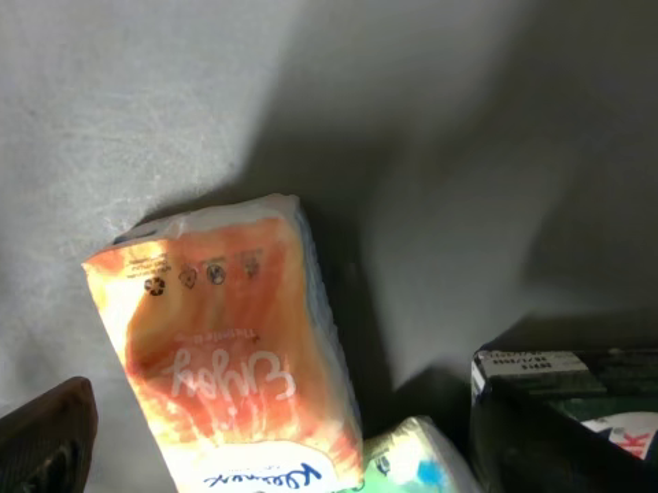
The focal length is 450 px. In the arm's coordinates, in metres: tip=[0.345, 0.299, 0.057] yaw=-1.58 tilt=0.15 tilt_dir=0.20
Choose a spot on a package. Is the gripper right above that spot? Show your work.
Package: pixel (206, 288)
Spot straight below the gripper: (277, 387)
Error right in the picture ≈ -0.016 m
Error up in the picture ≈ 0.022 m
Picture right, in the arm's axes = (cos(yaw), sin(yaw)) = (cos(-1.58), sin(-1.58)) = (-0.009, -1.000)
Picture up, in the arm's axes = (-sin(yaw), cos(yaw)) = (1.000, -0.009)
Move = error right × picture right + error up × picture up = -0.016 × (-0.009, -1.000) + 0.022 × (1.000, -0.009) = (0.022, 0.016) m
Goal = tip + move = (0.345, 0.299) + (0.022, 0.016) = (0.367, 0.315) m
Distance to move = √(0.022² + 0.016²) = 0.027 m
Lined up (within 0.02 m)? 0.027 ≥ 0.02, so no
